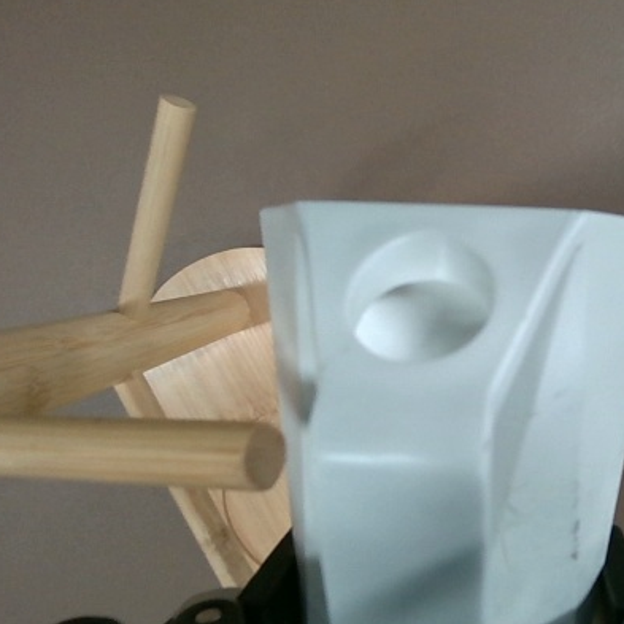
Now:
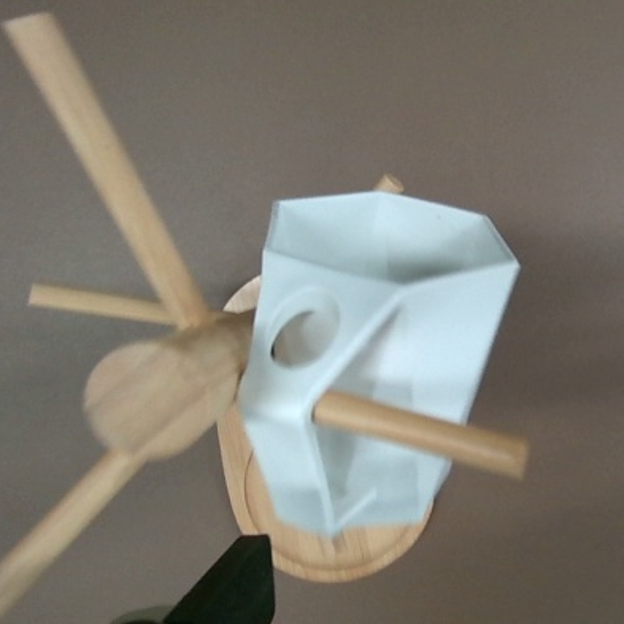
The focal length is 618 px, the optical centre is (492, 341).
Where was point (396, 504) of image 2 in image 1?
moved
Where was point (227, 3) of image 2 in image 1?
out of view
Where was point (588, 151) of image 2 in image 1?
[501, 22]
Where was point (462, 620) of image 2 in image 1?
hidden
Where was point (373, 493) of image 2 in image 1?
moved
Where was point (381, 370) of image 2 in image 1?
moved
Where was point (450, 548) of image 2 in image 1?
hidden
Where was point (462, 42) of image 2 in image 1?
out of view
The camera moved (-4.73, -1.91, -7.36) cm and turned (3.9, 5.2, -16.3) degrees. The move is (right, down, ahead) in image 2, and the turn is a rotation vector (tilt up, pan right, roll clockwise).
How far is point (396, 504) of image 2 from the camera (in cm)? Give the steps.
Match in image 1: it moved, so can't triangulate
Depth by eye ~ 20.9 cm
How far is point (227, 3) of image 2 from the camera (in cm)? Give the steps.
Match in image 1: out of view, so can't triangulate
Depth by eye ~ 38.6 cm
